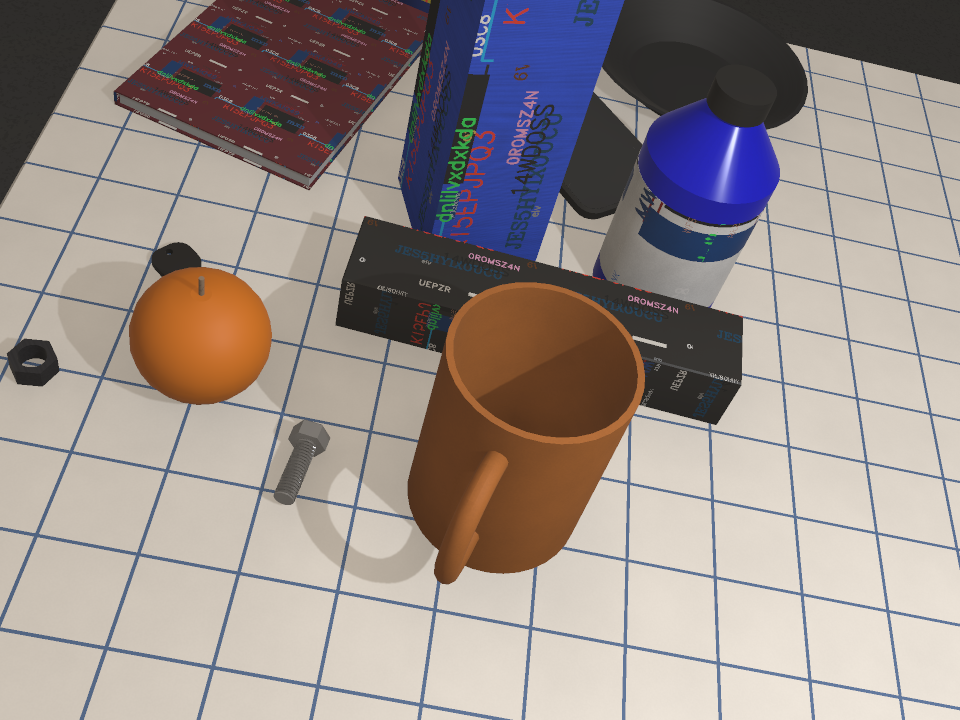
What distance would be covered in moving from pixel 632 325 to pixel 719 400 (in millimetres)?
58

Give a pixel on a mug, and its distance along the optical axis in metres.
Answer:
(530, 386), 0.516 metres

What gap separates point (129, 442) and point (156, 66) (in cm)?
25.7

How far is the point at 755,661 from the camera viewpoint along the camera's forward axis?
1.622 feet

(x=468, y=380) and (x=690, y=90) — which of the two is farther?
(x=690, y=90)

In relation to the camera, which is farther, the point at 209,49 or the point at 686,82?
the point at 686,82

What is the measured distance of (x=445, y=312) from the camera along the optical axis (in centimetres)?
54.4

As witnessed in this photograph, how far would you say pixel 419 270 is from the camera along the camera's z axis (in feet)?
1.809

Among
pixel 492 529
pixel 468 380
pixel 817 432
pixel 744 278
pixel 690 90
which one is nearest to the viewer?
pixel 492 529

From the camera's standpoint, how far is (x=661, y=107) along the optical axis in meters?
0.729

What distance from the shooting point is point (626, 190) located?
575mm

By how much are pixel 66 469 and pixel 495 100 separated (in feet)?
0.839

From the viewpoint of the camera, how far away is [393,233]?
56.4 centimetres

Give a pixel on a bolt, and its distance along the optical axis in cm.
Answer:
(300, 458), 49.9 cm

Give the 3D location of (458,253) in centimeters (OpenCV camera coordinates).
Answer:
(-1.1, -5.4, 56.4)

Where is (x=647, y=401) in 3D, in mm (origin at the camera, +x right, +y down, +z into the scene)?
(86, 21, 569)

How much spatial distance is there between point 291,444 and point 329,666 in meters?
0.110

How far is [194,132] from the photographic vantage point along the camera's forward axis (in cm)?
62.9

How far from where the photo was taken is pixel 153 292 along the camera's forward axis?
490mm
